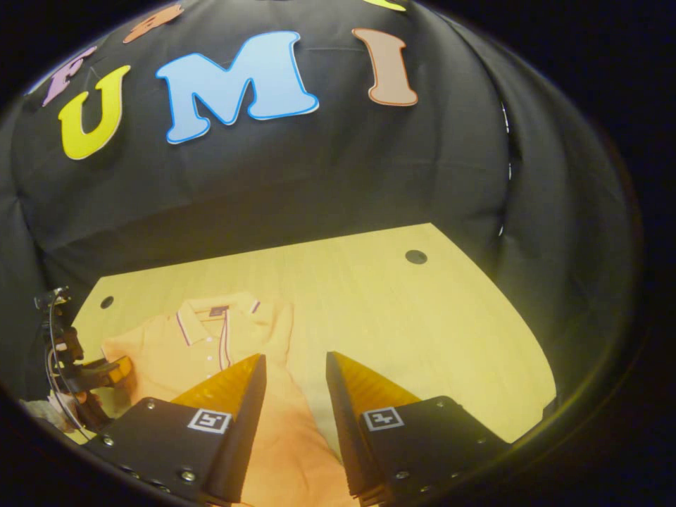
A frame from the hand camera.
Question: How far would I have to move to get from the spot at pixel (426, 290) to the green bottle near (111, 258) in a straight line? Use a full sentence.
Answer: This image doesn't seem to have a green bottle in it.

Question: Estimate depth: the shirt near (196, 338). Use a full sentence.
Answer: In camera coordinates, the shirt near (196, 338) has a depth of 322 millimetres.

